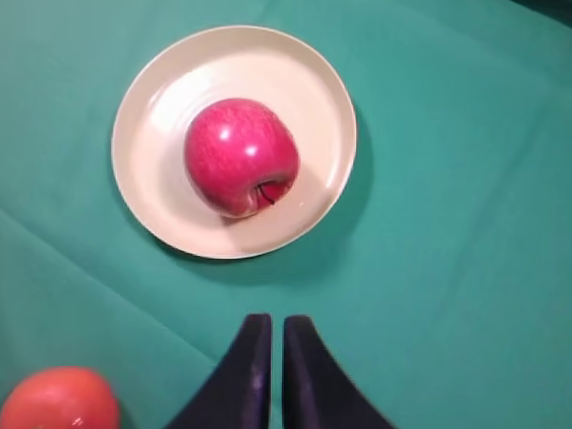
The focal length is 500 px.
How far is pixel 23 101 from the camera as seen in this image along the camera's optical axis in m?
0.418

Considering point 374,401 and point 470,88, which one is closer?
point 374,401

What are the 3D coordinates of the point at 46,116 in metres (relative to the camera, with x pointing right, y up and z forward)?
(-0.198, 0.081, 0.412)

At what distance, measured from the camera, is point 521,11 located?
390 millimetres

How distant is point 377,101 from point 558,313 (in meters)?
0.193

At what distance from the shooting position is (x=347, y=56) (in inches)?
15.59

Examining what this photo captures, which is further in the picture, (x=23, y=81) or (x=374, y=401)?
(x=23, y=81)

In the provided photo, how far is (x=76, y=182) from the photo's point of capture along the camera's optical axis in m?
0.396

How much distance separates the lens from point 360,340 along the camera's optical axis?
34.8 cm

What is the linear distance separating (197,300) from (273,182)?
107mm

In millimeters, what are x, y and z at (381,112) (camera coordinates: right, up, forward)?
(72, 77, 383)

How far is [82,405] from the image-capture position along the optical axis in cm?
31.3

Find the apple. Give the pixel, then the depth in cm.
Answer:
[242, 156], 30.1 cm

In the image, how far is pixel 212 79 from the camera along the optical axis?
39.7 cm

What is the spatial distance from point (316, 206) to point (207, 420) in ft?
0.953

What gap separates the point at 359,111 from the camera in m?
0.385

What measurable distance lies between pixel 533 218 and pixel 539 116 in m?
0.076

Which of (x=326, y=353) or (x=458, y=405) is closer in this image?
(x=326, y=353)
